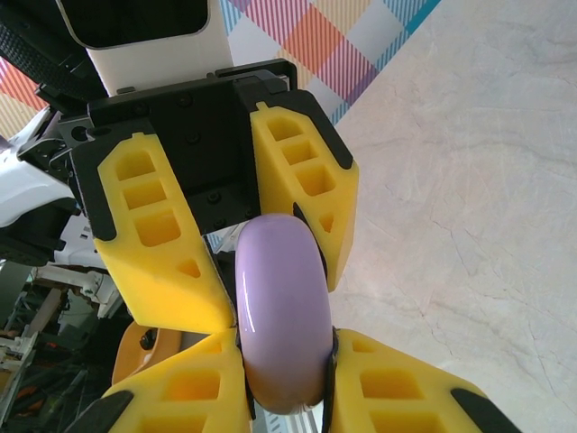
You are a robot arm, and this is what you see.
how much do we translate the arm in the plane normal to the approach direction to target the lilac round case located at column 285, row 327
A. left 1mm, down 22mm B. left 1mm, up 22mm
B

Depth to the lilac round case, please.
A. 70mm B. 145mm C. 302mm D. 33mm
A

